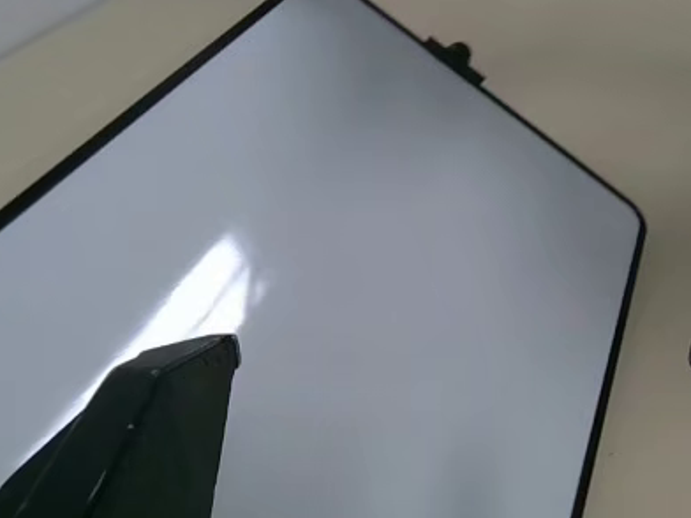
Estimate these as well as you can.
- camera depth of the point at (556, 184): 0.34 m
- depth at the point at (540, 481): 0.25 m
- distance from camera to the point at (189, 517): 0.08 m
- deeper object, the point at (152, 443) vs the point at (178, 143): the point at (178, 143)
